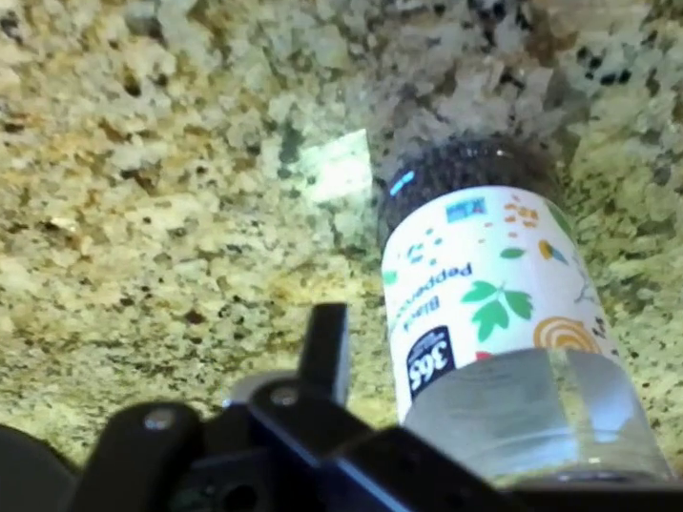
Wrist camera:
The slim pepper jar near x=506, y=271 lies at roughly 19.5cm from the camera.
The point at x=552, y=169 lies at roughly 25.1cm from the camera.
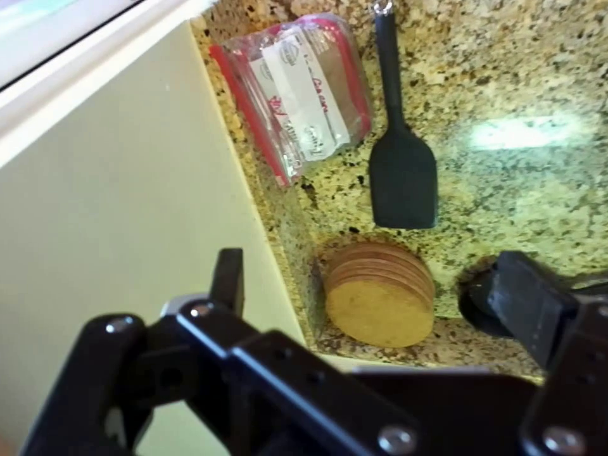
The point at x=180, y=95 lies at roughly 49.8cm from the camera.
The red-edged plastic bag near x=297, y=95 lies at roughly 55.2cm from the camera.
